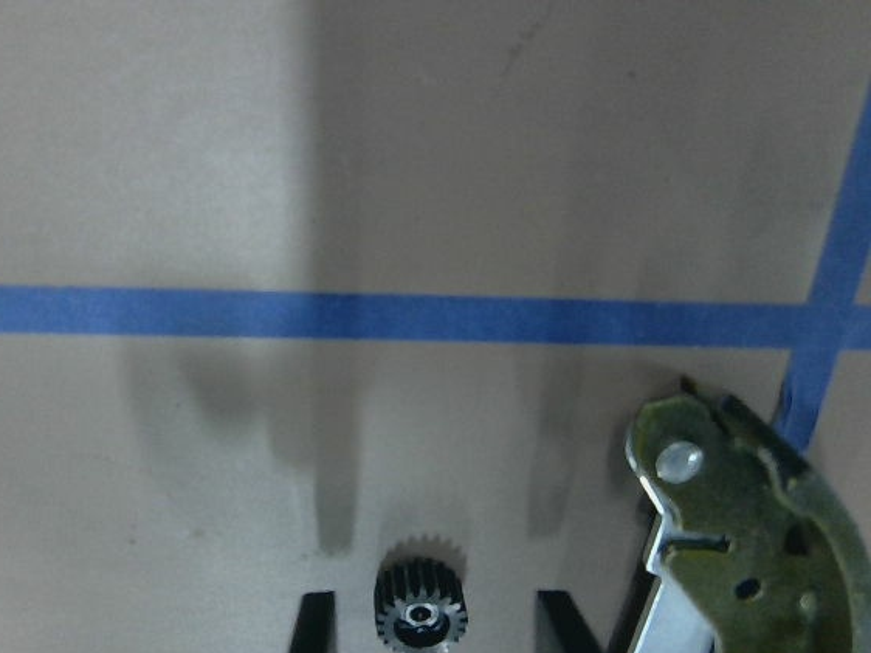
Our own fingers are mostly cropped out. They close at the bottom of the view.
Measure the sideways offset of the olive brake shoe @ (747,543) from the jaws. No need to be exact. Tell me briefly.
Should be 7 cm to the right.

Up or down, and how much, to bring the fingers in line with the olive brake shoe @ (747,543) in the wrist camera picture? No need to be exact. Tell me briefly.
Approximately 2 cm up.

